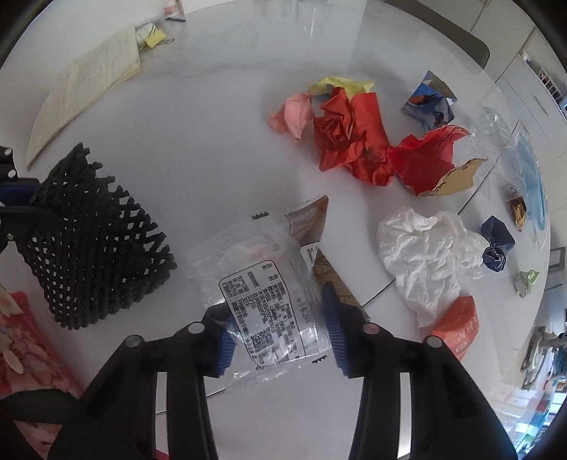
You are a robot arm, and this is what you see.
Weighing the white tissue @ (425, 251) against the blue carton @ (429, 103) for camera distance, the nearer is the white tissue.
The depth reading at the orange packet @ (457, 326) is 117 millimetres.
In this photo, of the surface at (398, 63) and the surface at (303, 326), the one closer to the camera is the surface at (303, 326).
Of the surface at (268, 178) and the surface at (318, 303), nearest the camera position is the surface at (318, 303).
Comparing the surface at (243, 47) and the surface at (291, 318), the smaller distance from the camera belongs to the surface at (291, 318).
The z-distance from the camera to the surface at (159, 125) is 180 millimetres.
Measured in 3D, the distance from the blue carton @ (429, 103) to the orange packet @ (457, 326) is 215 millimetres.
